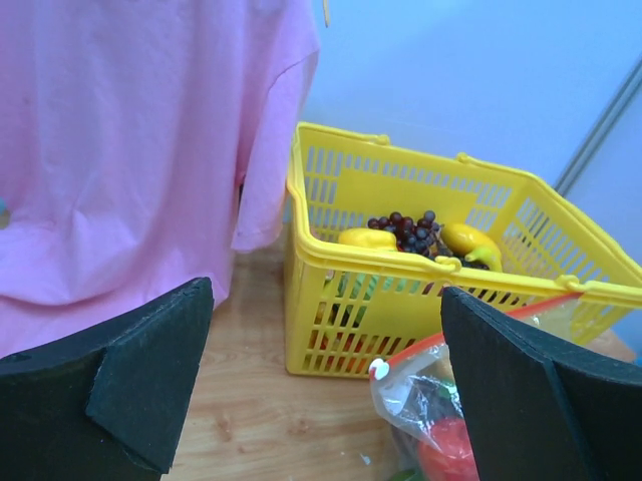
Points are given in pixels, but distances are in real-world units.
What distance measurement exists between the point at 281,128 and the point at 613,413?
0.38 meters

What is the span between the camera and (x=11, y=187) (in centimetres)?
52.4

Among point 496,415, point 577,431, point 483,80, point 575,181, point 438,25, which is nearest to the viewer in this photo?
point 577,431

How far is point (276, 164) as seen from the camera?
1.339 feet

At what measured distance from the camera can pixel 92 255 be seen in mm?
463

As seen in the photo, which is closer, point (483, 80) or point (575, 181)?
point (483, 80)

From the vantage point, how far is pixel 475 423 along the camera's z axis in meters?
0.11

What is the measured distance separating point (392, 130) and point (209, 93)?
0.47 m

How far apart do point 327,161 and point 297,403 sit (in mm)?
360

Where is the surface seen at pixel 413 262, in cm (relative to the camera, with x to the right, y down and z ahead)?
(8.1, 1.7, 36.9)

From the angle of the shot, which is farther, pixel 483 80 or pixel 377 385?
pixel 483 80

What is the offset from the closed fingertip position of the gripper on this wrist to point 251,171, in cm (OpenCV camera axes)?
(-7.9, -9.5, 26.3)

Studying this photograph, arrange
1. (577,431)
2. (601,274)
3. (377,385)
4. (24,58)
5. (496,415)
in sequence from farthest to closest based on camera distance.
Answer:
(601,274) > (24,58) > (377,385) > (496,415) > (577,431)

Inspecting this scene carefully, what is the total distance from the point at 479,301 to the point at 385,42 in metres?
0.66

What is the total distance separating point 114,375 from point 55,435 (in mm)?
18

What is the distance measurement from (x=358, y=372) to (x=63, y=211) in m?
0.43

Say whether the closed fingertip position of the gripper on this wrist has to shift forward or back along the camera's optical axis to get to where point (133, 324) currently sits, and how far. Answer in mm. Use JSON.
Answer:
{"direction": "back", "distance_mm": 52}

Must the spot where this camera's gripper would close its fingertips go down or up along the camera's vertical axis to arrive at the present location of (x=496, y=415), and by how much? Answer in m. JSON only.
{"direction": "down", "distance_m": 0.025}

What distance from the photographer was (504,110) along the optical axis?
81.4 cm

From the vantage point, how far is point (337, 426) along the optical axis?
47.7 cm

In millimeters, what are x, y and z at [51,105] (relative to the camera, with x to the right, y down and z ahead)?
(-305, -153, 428)

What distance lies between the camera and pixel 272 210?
0.43m

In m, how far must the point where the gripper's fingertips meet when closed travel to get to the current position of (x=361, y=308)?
0.29

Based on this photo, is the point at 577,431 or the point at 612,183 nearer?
the point at 577,431

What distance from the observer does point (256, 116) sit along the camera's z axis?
1.342ft

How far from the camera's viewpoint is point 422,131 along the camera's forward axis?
799 mm

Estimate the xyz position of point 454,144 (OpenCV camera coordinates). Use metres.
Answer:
(0.274, -0.213, 0.837)
